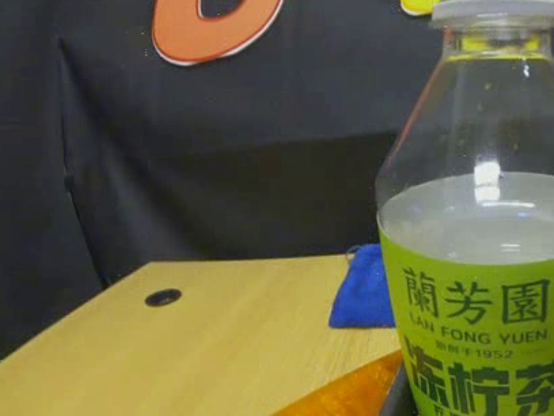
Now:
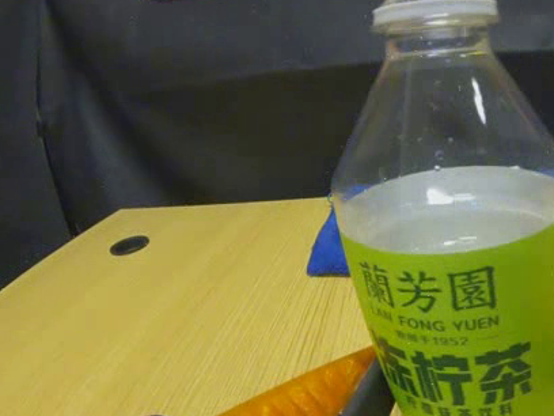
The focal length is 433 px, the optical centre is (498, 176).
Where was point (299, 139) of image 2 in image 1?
[317, 200]
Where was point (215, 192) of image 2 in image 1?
[240, 248]
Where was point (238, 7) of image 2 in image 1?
[254, 76]
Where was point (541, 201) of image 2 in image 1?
moved
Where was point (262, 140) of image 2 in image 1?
[283, 201]
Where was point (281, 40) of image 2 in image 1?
[296, 109]
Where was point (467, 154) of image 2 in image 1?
moved
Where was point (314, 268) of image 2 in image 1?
[335, 321]
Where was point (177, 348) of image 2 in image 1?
[216, 391]
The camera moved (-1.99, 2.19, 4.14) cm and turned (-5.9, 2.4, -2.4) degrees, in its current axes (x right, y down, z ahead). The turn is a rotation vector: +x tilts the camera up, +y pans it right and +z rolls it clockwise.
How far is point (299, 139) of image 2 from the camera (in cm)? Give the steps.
Match in image 1: (317, 200)
Lens distortion: too large to triangulate
Depth by eye ≈ 48.9 cm
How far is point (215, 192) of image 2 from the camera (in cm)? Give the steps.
Match in image 1: (240, 248)
Lens distortion: too large to triangulate
Depth by eye ≈ 49.6 cm
